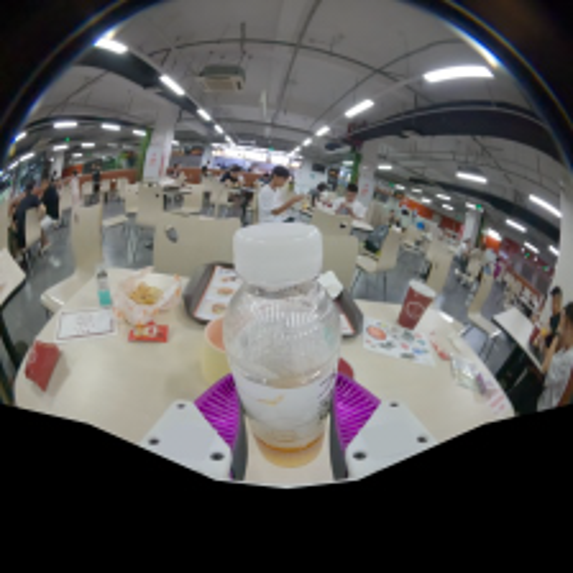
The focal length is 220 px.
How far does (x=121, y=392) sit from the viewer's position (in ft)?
0.77

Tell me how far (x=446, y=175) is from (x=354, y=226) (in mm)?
5928

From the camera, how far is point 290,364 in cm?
8.4

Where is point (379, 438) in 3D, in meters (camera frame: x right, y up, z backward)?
(0.037, -0.061, -0.068)

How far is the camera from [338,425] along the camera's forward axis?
8.3cm

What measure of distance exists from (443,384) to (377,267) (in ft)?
5.60

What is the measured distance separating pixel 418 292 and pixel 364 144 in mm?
7007

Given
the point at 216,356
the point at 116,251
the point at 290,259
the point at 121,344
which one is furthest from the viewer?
the point at 116,251

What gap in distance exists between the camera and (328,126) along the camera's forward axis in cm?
497.2

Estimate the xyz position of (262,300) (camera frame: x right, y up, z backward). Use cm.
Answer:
(-0.9, -0.6, -8.5)

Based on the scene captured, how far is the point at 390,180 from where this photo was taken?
6579 mm

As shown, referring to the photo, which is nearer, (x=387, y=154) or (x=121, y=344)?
(x=121, y=344)

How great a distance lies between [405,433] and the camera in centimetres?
6.7

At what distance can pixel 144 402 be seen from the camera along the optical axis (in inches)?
9.41

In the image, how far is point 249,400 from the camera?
0.10 meters

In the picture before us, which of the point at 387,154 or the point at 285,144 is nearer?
the point at 387,154

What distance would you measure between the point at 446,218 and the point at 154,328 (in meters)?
8.53

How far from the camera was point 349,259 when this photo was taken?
0.96 meters

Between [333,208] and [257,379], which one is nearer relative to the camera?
[257,379]

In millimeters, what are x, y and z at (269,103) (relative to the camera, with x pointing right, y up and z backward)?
(-468, 5029, -4600)

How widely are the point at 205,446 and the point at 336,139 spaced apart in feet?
26.74

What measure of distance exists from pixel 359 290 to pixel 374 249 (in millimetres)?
574

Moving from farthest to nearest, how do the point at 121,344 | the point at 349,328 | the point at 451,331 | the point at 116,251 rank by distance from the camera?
the point at 116,251 > the point at 451,331 > the point at 349,328 > the point at 121,344
